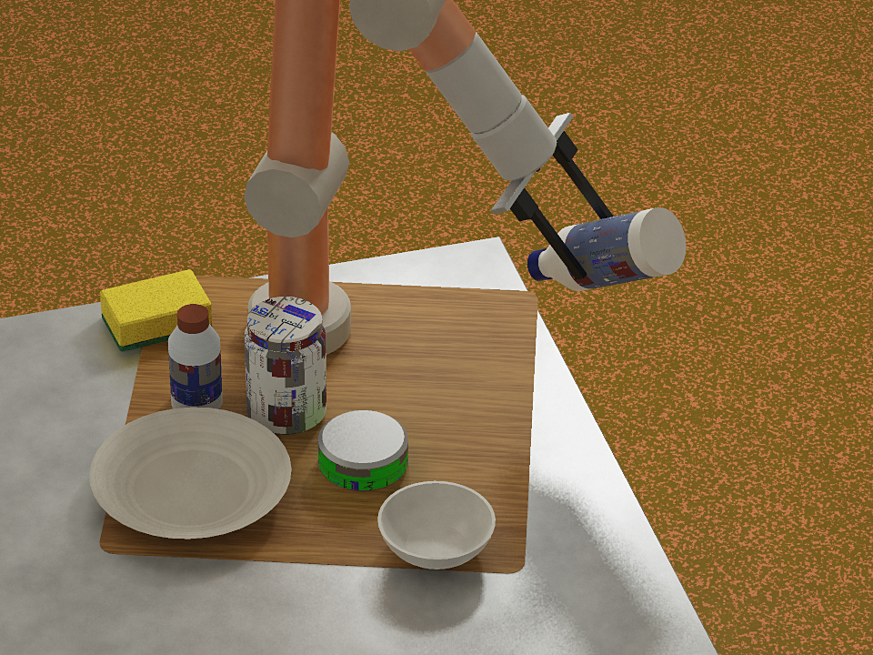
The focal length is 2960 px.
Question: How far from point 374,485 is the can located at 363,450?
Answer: 0.03m

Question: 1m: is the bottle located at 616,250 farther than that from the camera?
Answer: Yes

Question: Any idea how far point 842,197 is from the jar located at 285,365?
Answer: 1.61m

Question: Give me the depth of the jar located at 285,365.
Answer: 2.78m

